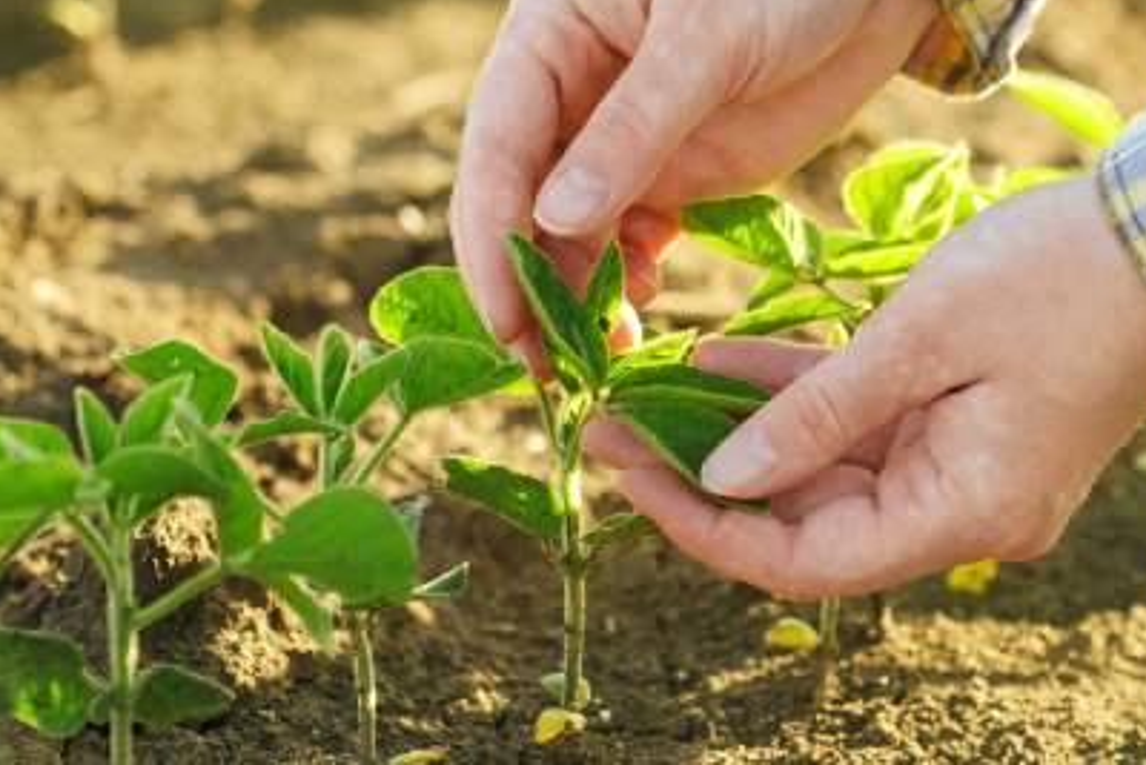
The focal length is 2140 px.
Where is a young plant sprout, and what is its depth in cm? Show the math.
Position in the image: (568, 408)
Endpoints: (528, 242), (580, 729)
Apparent size = √((580 − 528)² + (729 − 242)²) = 490 px
Physical size ≈ 11.5 cm
Depth = focal length × physical size ÷ apparent size = 2140 × 11.5 ÷ 490 = 50.2 cm
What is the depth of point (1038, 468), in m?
0.507
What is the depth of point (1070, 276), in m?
0.513
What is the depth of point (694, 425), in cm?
50.5
